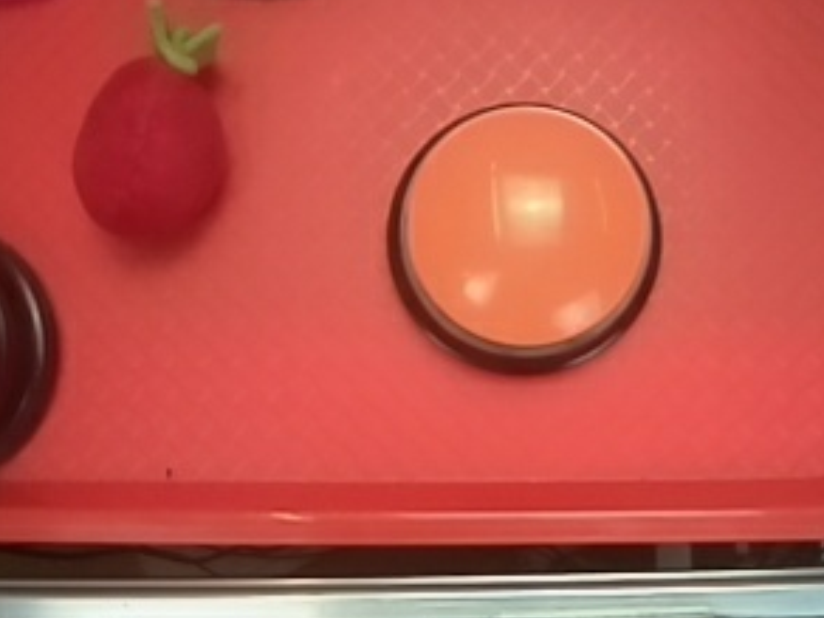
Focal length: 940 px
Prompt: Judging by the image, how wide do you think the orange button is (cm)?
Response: 7.9 cm

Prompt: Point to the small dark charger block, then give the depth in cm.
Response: I don't see a small dark charger block.

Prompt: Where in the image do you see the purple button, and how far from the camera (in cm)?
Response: I can't spot any purple button.

